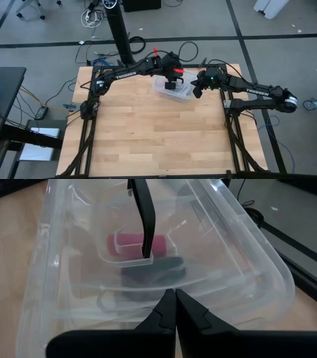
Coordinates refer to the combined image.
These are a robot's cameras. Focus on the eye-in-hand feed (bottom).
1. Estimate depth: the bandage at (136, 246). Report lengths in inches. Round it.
~12 in.
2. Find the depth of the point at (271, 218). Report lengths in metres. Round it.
~1.45 m.
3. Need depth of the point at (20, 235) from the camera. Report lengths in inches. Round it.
~15 in.
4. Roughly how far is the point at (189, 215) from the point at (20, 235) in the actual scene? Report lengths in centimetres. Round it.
~41 cm.
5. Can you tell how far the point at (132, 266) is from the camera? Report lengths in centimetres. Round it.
~29 cm.
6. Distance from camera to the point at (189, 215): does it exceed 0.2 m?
Yes.
